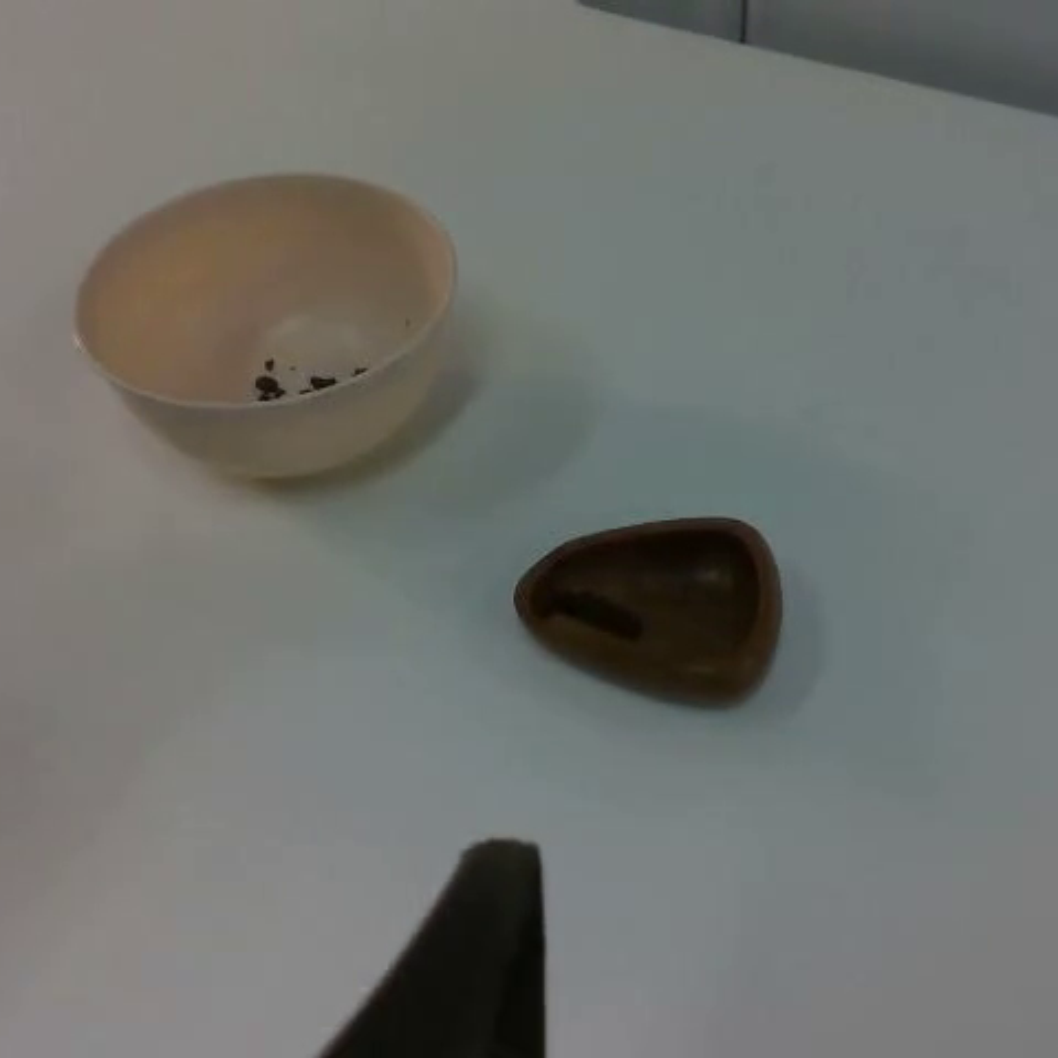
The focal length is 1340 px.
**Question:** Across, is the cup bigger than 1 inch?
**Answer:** Yes.

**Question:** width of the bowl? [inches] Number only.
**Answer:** 5.5

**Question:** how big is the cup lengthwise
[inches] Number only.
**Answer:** 3.7

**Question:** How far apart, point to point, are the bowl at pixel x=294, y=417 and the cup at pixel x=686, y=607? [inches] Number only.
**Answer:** 6.2

